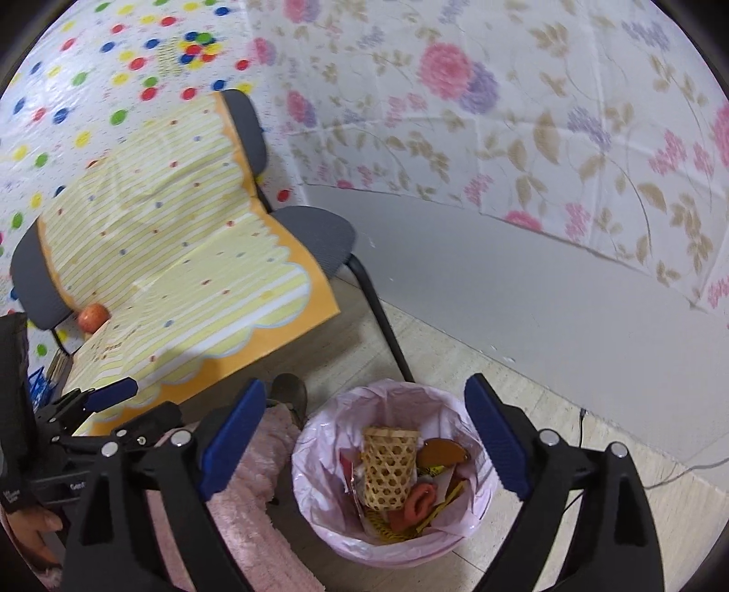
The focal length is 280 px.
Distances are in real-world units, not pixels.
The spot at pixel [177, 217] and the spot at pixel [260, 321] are 16.3in apart.
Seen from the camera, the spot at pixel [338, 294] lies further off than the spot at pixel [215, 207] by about 20.2in.
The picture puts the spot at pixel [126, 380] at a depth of 7.3in.
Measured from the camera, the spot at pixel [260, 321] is 12.6in away.
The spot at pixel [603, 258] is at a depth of 12.7in.
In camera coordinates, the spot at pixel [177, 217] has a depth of 20.0in.
